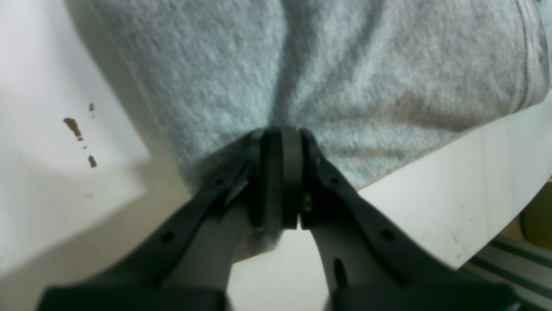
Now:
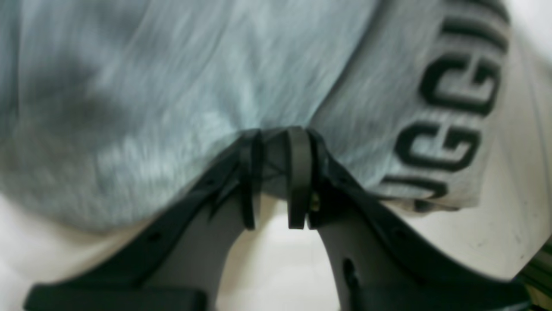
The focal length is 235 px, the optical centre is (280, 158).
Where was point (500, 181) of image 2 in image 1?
[443, 185]
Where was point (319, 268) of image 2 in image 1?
[284, 247]
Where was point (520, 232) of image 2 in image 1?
[453, 232]
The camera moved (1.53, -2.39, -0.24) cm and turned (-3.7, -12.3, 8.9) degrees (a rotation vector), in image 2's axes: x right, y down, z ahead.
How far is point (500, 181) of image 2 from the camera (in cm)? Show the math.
Match in image 1: (443, 185)
Lens distortion: small
Without the rotation = (443, 185) rotated by (3.7, 12.3, -8.9) degrees = (533, 139)
Shift in y = 139 - 181 = -42 px
Pixels from centre = 139 - 158 = -19 px
Depth = (focal length × move down - pixels from centre × move ahead) / shift = (235 × (-2.39) - (-19) × (-0.24)) / (-42) = (-561.65 - 4.56) / (-42) = -566.21 / (-42) = 13.5 cm
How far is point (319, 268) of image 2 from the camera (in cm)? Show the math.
Match in image 1: (284, 247)
Lens distortion: small
Without the rotation = (284, 247) rotated by (3.7, 12.3, -8.9) degrees = (348, 227)
Shift in y = 227 - 268 = -41 px
Pixels from centre = 227 - 158 = 69 px
Depth = (focal length × move down - pixels from centre × move ahead) / shift = (235 × (-2.39) - 69 × (-0.24)) / (-41) = (-561.65 - (-16.56)) / (-41) = -545.09 / (-41) = 13.3 cm
